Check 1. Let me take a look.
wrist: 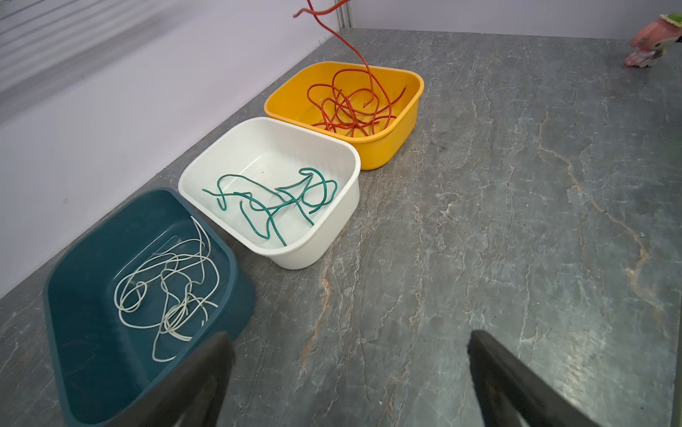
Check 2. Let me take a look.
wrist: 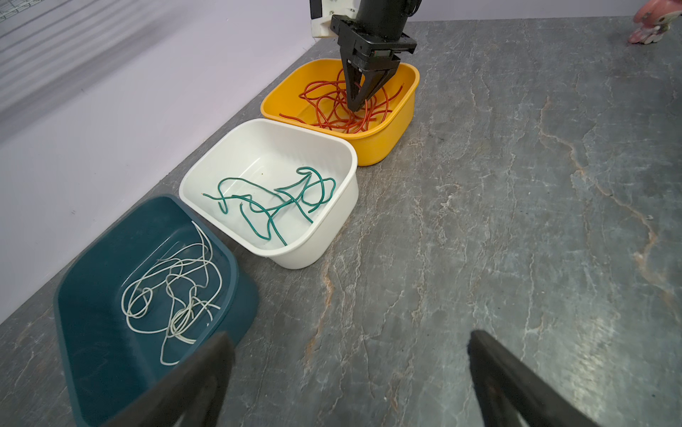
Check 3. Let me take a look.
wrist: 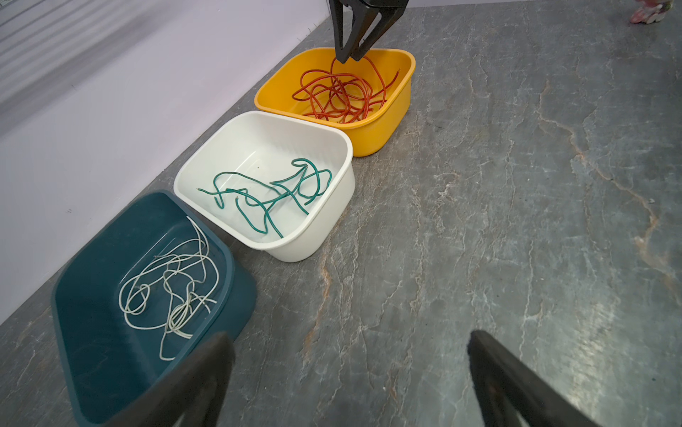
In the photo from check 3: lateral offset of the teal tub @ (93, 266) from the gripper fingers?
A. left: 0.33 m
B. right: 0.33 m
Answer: A.
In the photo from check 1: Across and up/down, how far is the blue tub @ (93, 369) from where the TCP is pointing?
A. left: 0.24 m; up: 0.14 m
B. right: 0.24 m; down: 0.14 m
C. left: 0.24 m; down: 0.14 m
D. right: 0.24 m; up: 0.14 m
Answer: C.
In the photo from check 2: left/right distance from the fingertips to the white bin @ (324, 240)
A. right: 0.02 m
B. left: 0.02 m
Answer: B.
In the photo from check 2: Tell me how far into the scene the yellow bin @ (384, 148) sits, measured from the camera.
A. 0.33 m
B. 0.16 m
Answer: A.
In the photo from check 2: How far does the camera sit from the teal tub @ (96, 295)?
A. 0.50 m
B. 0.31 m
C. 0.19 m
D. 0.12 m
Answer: B.
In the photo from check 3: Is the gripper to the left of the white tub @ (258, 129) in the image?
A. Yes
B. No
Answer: B.
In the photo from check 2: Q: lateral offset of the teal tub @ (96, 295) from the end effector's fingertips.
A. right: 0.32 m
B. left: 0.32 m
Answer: B.
